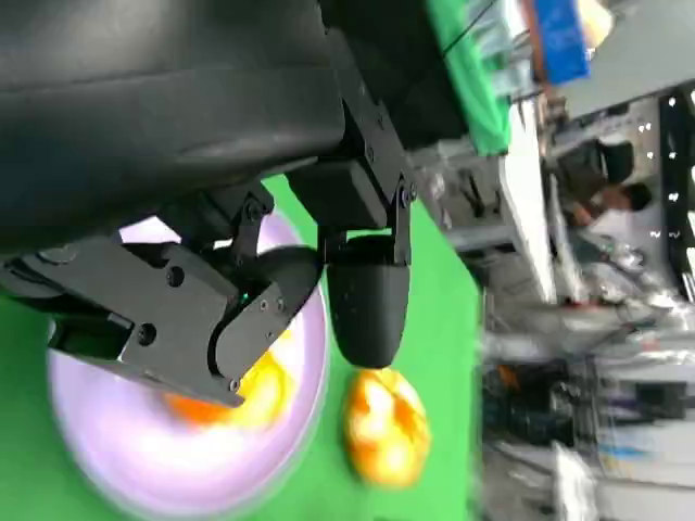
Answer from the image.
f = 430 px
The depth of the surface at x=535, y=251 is 4 ft.
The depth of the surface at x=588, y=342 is 9 ft.
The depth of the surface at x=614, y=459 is 9 ft.
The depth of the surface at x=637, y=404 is 8 ft.
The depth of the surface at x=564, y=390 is 9 ft.
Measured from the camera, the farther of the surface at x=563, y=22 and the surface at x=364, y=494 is the surface at x=563, y=22.
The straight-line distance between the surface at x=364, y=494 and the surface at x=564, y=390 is 9 ft.
